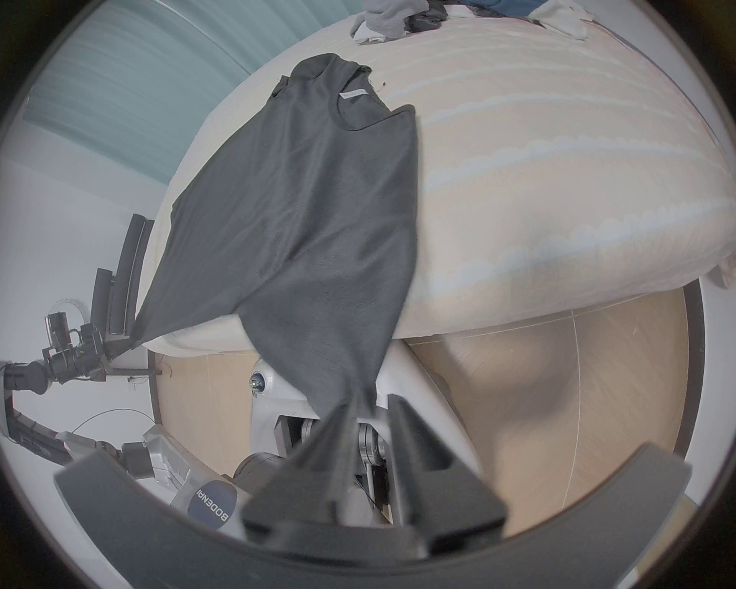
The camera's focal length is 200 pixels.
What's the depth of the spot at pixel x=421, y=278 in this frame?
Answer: 0.132 m
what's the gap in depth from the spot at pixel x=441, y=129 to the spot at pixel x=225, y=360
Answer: 0.705 m
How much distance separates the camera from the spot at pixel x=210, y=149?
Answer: 0.413 m
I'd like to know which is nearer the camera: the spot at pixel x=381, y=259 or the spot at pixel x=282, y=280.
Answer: The spot at pixel x=381, y=259
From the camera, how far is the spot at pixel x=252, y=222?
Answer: 0.200 m
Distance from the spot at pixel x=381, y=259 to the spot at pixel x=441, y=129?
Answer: 0.134 m
